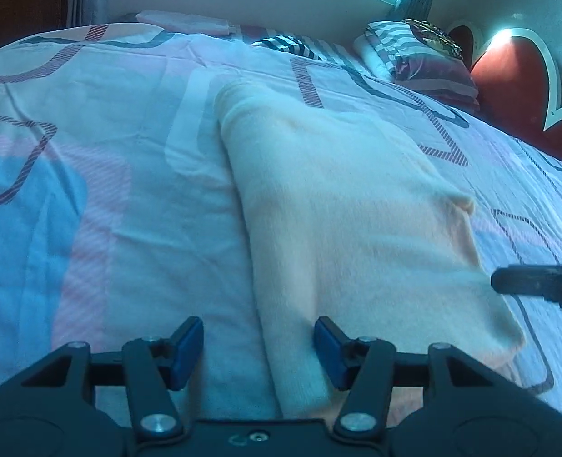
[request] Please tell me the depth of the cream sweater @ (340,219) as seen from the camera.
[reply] 7.8 in
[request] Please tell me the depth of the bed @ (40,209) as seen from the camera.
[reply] 6.9 in
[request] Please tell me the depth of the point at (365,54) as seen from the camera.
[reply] 65.8 in
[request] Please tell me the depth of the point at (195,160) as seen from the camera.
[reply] 10.0 in
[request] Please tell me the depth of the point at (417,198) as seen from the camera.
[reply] 9.6 in
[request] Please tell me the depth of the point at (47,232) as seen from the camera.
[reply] 6.6 in
